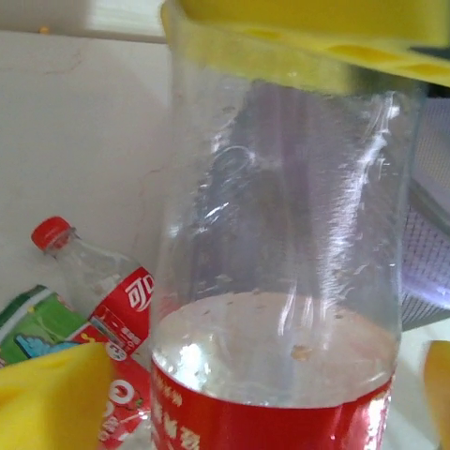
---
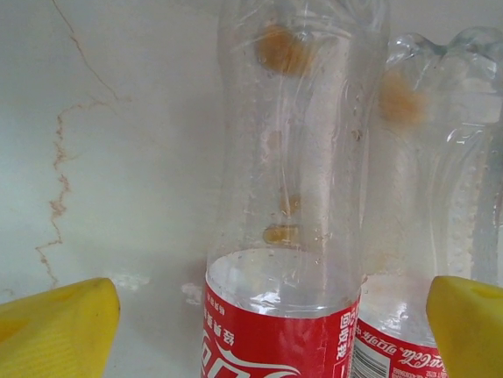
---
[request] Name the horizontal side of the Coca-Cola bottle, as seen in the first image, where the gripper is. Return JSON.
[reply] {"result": "right"}
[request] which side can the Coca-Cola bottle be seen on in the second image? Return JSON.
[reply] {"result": "right"}
